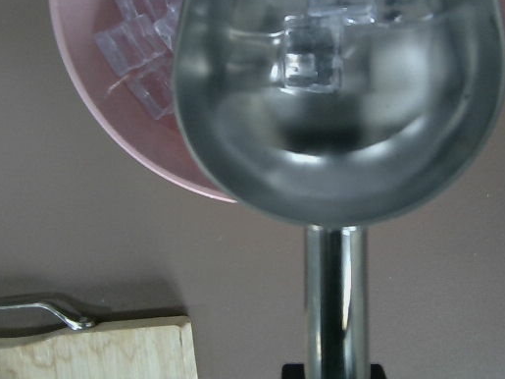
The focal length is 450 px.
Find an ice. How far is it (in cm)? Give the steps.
Pixel: (129, 44)
Opposite edges: (105, 56), (155, 31)
Size in the image = sqrt((155 - 105)^2 + (56 - 31)^2) = 56 px
True size: about 2.7 cm
Depth = focal length * true size / size in the image = 450 * 2.7 / 56 = 21.7 cm
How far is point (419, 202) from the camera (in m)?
0.118
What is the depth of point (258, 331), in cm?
27.9
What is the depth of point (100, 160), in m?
0.294
